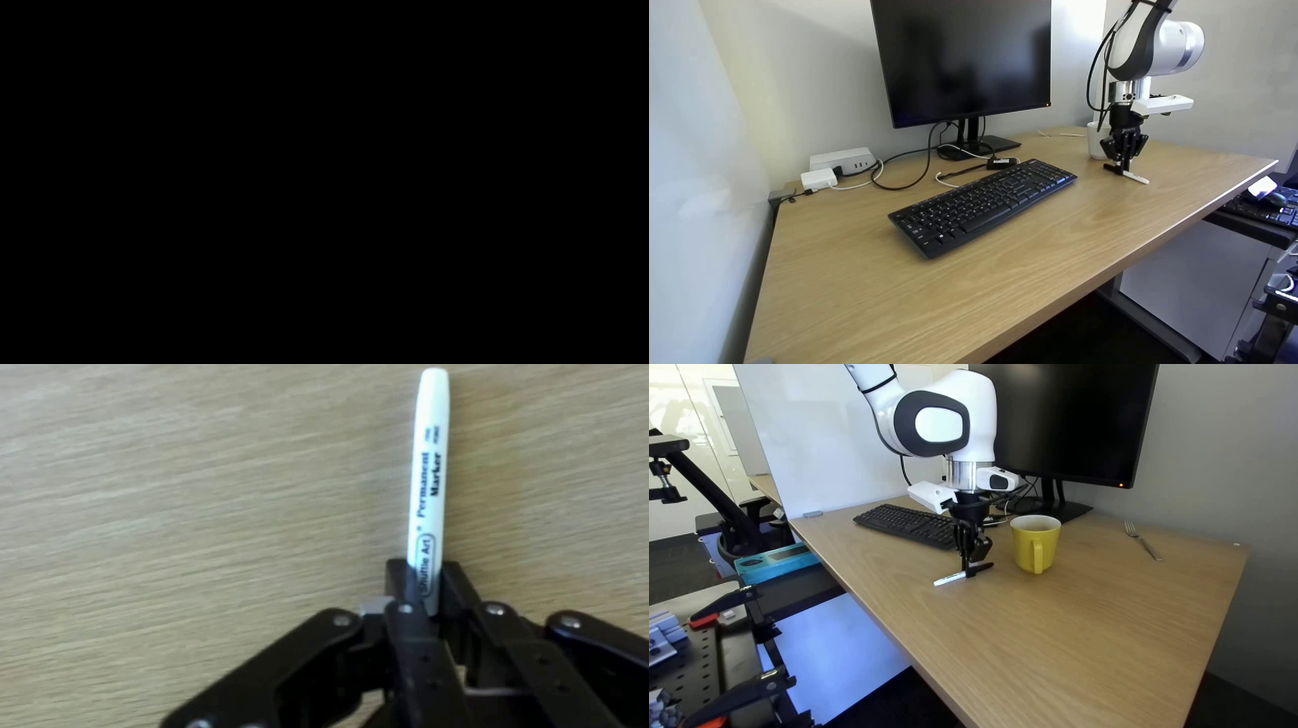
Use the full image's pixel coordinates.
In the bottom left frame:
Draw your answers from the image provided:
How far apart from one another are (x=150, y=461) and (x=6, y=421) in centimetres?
5.0

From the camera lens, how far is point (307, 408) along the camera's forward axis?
0.154 meters

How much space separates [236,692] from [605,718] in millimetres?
69

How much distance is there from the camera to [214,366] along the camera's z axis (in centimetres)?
15.2

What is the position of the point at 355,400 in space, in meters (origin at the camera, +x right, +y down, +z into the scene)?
(0.011, -0.050, 0.152)

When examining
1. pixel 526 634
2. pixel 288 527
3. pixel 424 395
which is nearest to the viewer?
pixel 526 634

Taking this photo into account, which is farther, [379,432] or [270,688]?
[379,432]

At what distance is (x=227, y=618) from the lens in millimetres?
176

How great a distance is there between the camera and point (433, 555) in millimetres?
153

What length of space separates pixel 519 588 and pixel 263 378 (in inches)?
4.76

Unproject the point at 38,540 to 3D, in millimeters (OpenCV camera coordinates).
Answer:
(-105, -2, 172)

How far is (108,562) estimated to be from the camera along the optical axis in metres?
0.173

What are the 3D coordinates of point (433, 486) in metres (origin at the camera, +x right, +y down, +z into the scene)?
(0.036, -0.020, 0.147)

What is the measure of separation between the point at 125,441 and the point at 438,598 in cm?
12.4

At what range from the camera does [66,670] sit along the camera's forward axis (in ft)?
0.609

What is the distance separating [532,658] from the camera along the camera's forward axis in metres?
0.097

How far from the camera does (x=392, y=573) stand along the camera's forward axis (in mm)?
157

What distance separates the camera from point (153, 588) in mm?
175

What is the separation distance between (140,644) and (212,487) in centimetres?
7.0

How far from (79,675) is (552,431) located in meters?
0.202

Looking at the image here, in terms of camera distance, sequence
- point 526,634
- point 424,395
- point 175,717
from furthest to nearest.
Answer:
point 424,395 > point 526,634 > point 175,717

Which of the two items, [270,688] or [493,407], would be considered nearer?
[270,688]

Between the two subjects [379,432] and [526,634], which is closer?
[526,634]
